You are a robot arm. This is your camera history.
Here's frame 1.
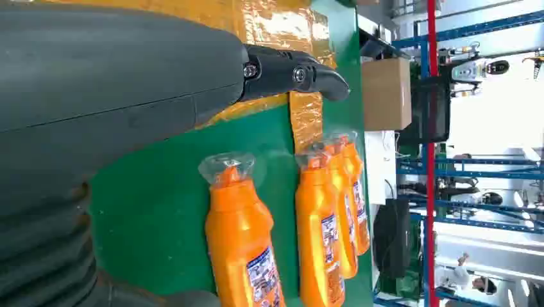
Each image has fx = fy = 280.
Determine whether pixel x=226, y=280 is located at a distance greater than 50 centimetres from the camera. no
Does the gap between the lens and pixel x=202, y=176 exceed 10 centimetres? yes
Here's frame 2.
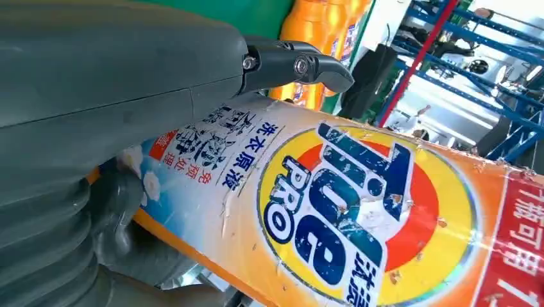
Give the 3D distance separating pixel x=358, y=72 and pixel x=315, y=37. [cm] 59.6 centimetres
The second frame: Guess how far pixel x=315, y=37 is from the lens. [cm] 42.7 centimetres
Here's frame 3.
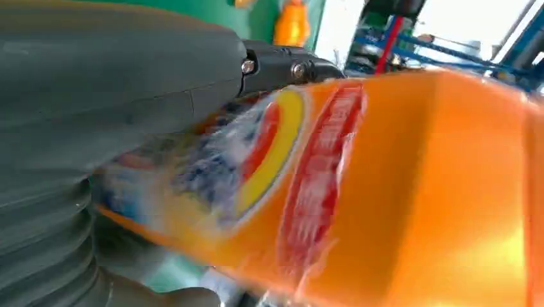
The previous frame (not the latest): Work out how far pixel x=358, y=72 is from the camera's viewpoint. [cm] 96.7 centimetres
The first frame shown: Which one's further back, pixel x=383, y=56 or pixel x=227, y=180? pixel x=383, y=56
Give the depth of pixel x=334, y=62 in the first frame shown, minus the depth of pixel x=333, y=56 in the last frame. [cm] -29.6 centimetres
